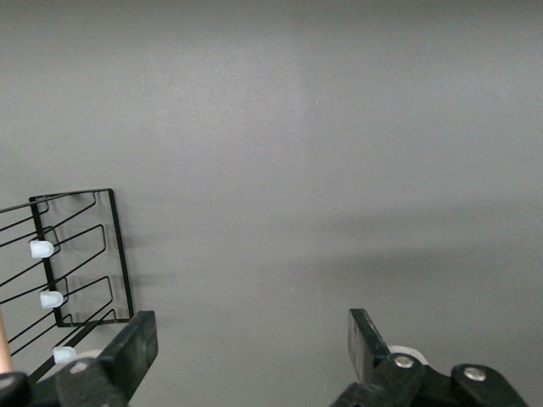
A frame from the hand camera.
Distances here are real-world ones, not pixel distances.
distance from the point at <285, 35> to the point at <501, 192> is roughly 391 millimeters
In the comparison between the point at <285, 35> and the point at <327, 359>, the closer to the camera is the point at <285, 35>.
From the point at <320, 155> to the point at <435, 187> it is 180 millimeters.
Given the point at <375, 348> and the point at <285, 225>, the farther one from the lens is the point at <285, 225>.
